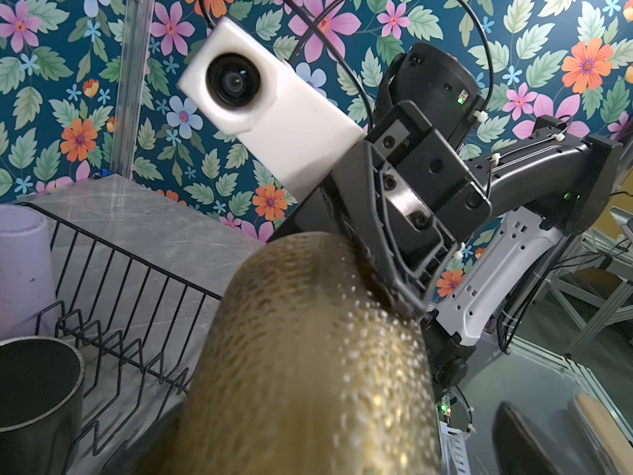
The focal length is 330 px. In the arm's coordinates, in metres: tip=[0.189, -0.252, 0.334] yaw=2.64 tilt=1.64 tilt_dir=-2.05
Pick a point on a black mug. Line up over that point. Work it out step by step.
Black mug: at (9, 398)
Spot straight below the gripper: (343, 424)
Offset right in the picture ≈ -0.188 m
Offset up in the picture ≈ 0.112 m
Picture right, in the arm's axes = (cos(yaw), sin(yaw)) = (cos(2.64), sin(2.64)) = (-0.877, 0.481)
Picture up, in the arm's axes = (-sin(yaw), cos(yaw)) = (-0.481, -0.877)
Move = offset right × picture right + offset up × picture up = -0.188 × (-0.877, 0.481) + 0.112 × (-0.481, -0.877) = (0.111, -0.189) m
Target = tip + move = (0.189, -0.252) + (0.111, -0.189) = (0.300, -0.441) m
Distance to move = √(0.111² + (-0.189)²) = 0.219 m
Lined up already (within 0.02 m)? 0.219 ≥ 0.02, so no
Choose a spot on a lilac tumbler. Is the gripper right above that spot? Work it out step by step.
Lilac tumbler: at (2, 251)
Spot straight below the gripper: (343, 424)
Offset right in the picture ≈ -0.284 m
Offset up in the picture ≈ 0.221 m
Picture right, in the arm's axes = (cos(yaw), sin(yaw)) = (cos(2.64), sin(2.64)) = (-0.877, 0.481)
Picture up, in the arm's axes = (-sin(yaw), cos(yaw)) = (-0.481, -0.877)
Move = offset right × picture right + offset up × picture up = -0.284 × (-0.877, 0.481) + 0.221 × (-0.481, -0.877) = (0.143, -0.330) m
Target = tip + move = (0.189, -0.252) + (0.143, -0.330) = (0.332, -0.582) m
Distance to move = √(0.143² + (-0.330)²) = 0.360 m
Lined up (within 0.02 m)? 0.360 ≥ 0.02, so no
